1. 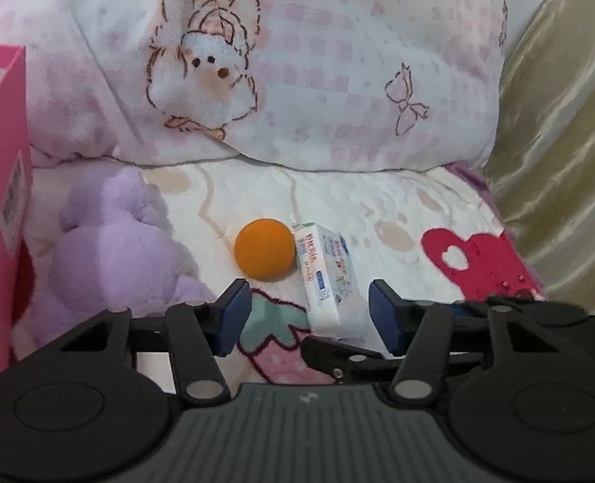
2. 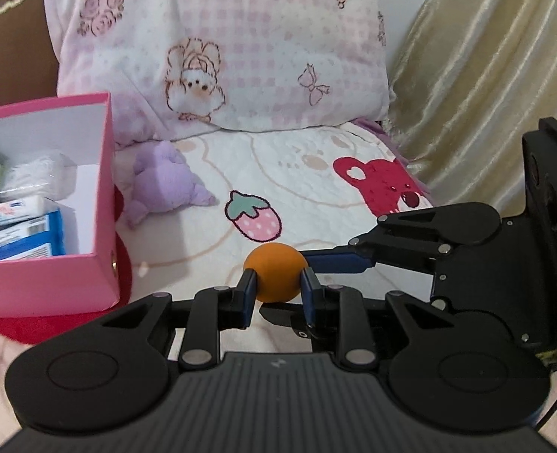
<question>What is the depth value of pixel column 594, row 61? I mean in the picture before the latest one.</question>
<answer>roughly 48.4 cm</answer>
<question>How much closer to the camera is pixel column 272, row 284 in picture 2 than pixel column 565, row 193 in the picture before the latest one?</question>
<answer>44.3 cm</answer>
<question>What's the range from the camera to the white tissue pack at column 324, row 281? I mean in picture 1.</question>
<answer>roughly 22.2 cm</answer>
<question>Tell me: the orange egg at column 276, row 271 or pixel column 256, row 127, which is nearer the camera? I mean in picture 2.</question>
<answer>the orange egg at column 276, row 271</answer>
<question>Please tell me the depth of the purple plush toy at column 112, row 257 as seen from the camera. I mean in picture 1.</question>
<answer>roughly 16.3 cm</answer>
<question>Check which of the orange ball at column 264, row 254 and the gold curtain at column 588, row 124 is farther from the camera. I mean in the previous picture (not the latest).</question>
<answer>the gold curtain</answer>
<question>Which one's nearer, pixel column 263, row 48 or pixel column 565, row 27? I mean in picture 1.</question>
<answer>pixel column 263, row 48</answer>
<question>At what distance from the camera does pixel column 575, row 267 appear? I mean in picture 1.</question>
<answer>roughly 55.3 cm</answer>
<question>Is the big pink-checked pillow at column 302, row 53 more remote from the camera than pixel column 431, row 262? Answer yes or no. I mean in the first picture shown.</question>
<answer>no</answer>
